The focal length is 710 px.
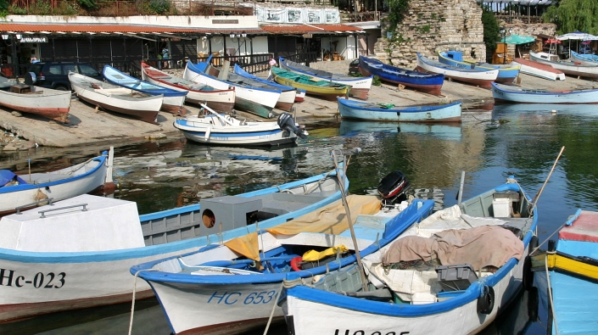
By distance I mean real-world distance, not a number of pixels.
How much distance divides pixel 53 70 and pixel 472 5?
101 feet

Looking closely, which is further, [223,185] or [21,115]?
[21,115]

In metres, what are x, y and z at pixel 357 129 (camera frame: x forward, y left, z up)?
(30.43, -2.54, 1.65)

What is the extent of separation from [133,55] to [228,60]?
507 cm

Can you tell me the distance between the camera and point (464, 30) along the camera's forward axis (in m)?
49.9

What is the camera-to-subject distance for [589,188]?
18104mm

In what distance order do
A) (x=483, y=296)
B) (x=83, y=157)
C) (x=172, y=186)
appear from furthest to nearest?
(x=83, y=157)
(x=172, y=186)
(x=483, y=296)

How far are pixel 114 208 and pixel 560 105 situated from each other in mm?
33839

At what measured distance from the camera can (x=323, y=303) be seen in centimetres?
735

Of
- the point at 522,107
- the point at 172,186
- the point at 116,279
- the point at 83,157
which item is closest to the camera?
the point at 116,279

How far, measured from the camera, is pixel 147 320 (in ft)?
35.5

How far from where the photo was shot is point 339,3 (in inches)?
2107

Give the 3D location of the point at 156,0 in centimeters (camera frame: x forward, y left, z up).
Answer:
(4025, 801, 943)

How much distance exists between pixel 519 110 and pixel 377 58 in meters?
14.8

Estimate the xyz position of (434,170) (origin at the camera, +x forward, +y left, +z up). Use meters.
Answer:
(21.09, -4.09, -0.07)

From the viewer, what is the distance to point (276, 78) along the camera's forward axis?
121ft

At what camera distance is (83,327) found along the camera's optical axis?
10526 millimetres

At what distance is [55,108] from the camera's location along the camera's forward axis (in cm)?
2604

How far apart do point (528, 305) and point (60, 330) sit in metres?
7.08

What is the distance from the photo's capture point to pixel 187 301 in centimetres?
904

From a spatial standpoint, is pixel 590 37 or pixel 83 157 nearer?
pixel 83 157

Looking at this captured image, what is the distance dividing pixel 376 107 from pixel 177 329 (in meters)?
23.9

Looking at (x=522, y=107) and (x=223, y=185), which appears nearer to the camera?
(x=223, y=185)
